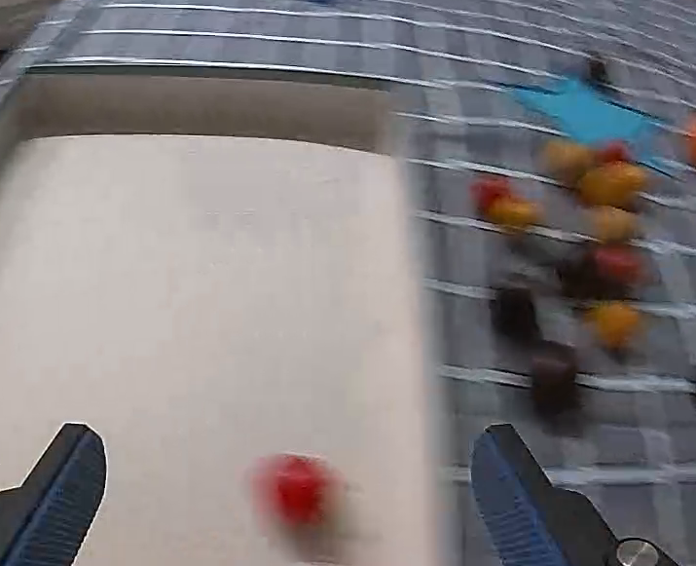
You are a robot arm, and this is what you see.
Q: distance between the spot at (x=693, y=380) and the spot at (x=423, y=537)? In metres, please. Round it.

~0.15 metres.

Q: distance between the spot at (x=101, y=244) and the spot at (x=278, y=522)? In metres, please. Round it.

~0.14 metres.

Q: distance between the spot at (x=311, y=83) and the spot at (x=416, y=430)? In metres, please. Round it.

~0.18 metres.

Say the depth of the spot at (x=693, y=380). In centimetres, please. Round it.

~24 centimetres.

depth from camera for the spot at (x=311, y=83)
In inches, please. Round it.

~12 inches.

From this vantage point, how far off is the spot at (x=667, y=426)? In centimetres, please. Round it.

~22 centimetres.

